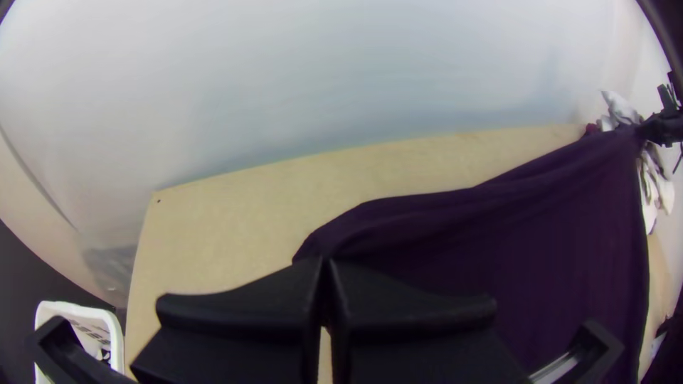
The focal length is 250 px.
Is the distance from the camera to the dark shirt seen at x=512, y=235 greater than the distance to the point at x=134, y=129?
no
Which of the point at x=443, y=290 or the point at x=344, y=165 is the shorter distance from the camera?
the point at x=443, y=290
Answer this for the image: the point at x=264, y=130 closer to the camera than the point at x=210, y=286?
no
Depth to the point at x=258, y=55, please. No need to be exact.
276 mm
